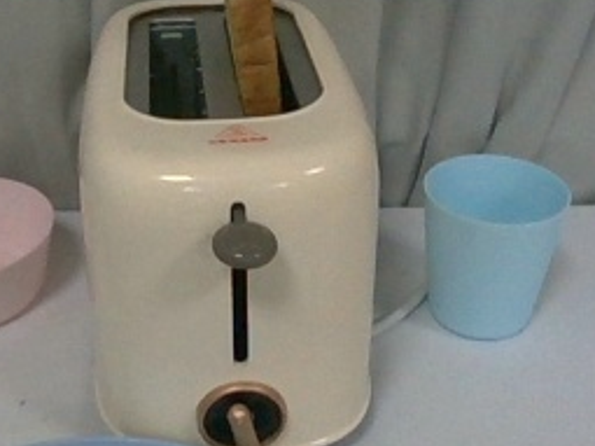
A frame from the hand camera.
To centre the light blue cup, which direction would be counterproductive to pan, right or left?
left
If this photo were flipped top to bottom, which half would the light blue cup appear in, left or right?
right
